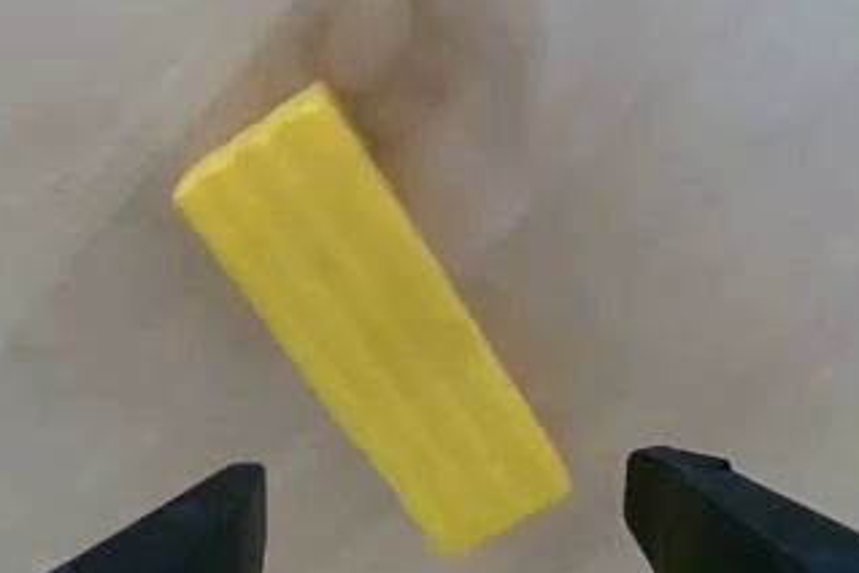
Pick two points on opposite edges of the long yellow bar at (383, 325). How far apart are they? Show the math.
Physical size ≈ 2.4 cm
Endpoints: (307, 377), (449, 282)
Apparent size = √((449 − 307)² + (377 − 282)²) = 171 px
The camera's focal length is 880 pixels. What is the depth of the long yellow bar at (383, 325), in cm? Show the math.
Distance = focal length × physical size ÷ apparent size = 880 × 2.4 ÷ 171 = 12.4 cm
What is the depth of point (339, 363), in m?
0.123
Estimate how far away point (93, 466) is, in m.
0.148
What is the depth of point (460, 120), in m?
0.127
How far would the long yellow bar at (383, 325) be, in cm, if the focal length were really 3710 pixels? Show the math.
Distance = focal length × physical size ÷ apparent size = 3710 × 2.4 ÷ 171 = 52.1 cm
